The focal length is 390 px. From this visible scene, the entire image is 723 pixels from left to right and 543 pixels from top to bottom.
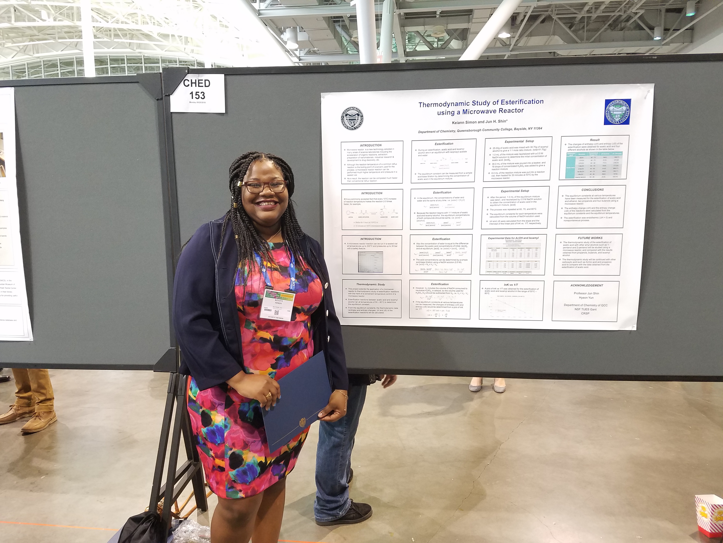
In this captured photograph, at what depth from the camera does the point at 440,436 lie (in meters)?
2.60

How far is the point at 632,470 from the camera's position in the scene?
2209mm

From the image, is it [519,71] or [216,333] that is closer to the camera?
[216,333]

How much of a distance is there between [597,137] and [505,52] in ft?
23.1

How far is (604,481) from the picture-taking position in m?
2.12

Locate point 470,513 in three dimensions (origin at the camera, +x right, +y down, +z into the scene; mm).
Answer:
(534, 1179, 1896)

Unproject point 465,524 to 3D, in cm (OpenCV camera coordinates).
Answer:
(49, 119, 183)

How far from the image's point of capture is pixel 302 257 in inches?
47.5

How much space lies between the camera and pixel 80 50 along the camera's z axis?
1189 cm

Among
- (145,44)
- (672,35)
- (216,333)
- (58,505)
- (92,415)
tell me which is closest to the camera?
(216,333)

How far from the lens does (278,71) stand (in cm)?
135

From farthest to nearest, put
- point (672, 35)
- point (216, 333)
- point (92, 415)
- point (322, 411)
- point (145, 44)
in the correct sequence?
point (145, 44) > point (672, 35) > point (92, 415) > point (322, 411) > point (216, 333)

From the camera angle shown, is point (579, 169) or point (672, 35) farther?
point (672, 35)

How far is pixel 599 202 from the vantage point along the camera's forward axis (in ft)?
4.44

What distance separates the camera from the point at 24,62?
13.1m

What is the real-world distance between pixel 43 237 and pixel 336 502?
5.47ft

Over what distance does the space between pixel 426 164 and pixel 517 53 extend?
749cm

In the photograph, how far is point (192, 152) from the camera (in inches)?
55.4

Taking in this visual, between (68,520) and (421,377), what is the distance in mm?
2610

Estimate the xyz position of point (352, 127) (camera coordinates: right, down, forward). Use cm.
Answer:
(-3, -51, 138)

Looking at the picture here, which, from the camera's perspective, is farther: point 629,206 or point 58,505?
point 58,505

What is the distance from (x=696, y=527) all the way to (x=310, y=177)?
2.36 meters

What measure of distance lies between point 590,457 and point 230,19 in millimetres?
7098
